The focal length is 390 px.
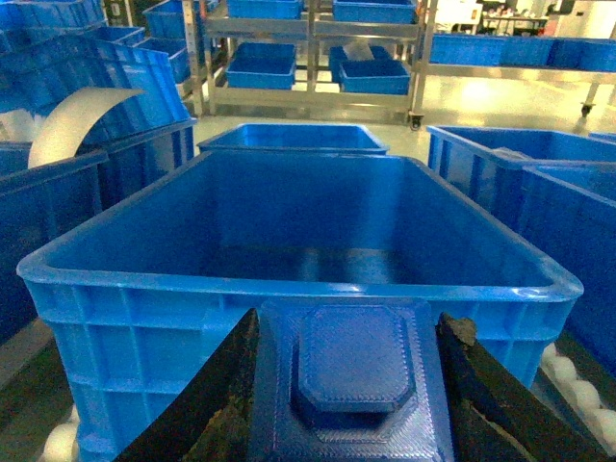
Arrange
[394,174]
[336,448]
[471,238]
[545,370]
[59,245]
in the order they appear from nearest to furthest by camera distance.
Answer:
1. [336,448]
2. [59,245]
3. [471,238]
4. [545,370]
5. [394,174]

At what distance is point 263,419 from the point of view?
0.072 metres

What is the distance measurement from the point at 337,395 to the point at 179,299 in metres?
0.156

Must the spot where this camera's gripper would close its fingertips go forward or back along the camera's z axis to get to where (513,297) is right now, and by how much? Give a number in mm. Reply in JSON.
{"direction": "forward", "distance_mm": 103}

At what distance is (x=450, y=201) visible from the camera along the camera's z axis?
0.400m

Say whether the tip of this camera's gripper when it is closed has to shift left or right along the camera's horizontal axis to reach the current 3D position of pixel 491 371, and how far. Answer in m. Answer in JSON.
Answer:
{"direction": "right", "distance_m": 0.024}

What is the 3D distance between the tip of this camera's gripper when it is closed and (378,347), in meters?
0.024

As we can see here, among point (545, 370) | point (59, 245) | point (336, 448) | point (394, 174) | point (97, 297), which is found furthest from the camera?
point (394, 174)

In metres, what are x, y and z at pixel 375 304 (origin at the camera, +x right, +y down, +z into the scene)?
(0.013, 0.014, 0.086)

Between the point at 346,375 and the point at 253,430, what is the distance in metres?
0.024

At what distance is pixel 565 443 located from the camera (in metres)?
0.061

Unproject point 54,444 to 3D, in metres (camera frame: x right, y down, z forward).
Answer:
(-0.202, 0.156, 0.298)

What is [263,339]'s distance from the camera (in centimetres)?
8.7

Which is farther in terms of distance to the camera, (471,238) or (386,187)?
(386,187)

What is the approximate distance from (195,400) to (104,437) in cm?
24.4

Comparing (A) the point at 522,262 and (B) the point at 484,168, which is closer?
(A) the point at 522,262

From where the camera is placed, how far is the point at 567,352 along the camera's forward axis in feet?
1.436

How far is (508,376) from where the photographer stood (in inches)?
2.82

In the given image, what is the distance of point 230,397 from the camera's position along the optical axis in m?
0.071

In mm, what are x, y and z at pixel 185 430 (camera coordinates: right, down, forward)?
(-21, 31, 63)

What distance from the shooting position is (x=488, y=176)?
0.660m

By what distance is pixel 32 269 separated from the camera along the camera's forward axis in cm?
20.6

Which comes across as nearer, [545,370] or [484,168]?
[545,370]

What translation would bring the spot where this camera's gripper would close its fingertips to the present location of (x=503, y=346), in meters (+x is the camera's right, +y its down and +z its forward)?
(0.098, 0.038, 0.120)

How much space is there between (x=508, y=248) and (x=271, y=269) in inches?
14.09

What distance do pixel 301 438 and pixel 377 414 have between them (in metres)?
0.014

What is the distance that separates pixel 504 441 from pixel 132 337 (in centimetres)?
19.7
